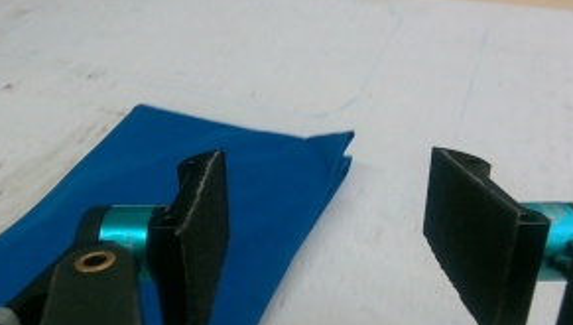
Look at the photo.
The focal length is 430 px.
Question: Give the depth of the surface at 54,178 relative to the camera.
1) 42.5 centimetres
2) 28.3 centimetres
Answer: 2

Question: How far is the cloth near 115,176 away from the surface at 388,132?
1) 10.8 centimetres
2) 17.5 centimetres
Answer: 2

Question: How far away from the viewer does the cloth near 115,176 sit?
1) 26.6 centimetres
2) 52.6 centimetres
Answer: 1

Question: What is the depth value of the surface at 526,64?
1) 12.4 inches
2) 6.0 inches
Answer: 1

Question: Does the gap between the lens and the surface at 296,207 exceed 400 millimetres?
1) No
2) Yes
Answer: 1

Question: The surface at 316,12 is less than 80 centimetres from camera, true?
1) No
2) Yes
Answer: 2

